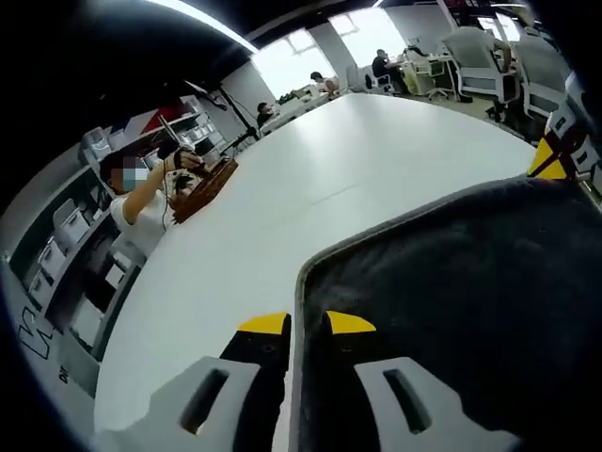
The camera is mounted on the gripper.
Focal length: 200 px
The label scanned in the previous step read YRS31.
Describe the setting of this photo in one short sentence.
It is an indoor office or workshop with people around.

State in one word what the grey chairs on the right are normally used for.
Sitting

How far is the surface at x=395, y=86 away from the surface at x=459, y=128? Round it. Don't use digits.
Four hundred eighty-three centimetres.

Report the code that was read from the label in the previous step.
The code was YRS31.

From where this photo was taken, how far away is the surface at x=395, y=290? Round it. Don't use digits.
Twelve centimetres.

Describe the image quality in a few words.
Slightly blurry, with fisheye distortion and dark corners.

